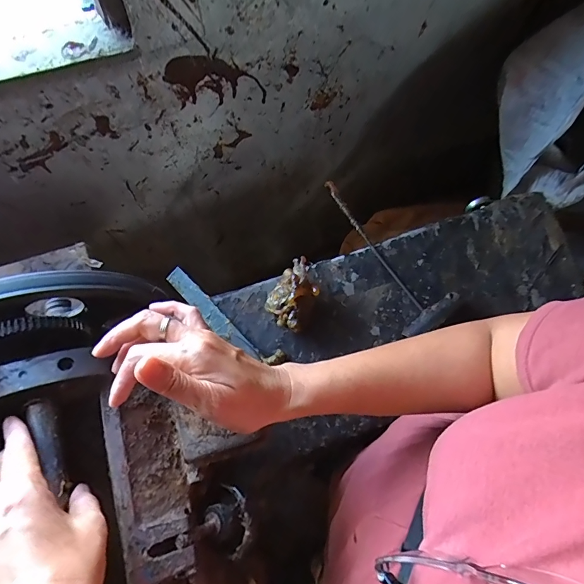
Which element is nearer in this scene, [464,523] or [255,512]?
[464,523]

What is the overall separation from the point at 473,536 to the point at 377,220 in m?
0.742

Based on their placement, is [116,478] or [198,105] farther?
[198,105]

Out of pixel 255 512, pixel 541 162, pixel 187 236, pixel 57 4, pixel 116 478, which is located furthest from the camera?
pixel 255 512

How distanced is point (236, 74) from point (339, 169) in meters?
0.404

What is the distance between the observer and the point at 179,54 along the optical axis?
515 millimetres

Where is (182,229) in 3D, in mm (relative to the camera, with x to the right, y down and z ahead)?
(-250, -142, 867)

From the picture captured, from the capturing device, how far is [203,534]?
289mm

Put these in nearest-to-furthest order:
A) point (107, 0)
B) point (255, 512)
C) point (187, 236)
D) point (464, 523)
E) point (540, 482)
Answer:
point (540, 482) < point (464, 523) < point (107, 0) < point (187, 236) < point (255, 512)

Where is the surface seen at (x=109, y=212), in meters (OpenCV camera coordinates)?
(-0.358, -0.157, 0.746)

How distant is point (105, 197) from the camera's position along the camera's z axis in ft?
2.329

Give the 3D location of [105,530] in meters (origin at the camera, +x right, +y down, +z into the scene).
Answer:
(-0.118, 0.152, 0.241)

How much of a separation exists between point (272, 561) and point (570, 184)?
113.8 centimetres

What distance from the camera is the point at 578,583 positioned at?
0.170 m

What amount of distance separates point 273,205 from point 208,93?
0.353m

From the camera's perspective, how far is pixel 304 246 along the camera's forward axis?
3.538 ft

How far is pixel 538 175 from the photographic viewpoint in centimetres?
66.0

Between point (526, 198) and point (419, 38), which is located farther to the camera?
point (419, 38)

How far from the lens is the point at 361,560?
31.5 centimetres

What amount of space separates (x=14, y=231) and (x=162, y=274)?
1.045ft

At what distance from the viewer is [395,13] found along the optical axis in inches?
23.63

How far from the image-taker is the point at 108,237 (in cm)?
80.9

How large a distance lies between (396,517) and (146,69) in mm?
599
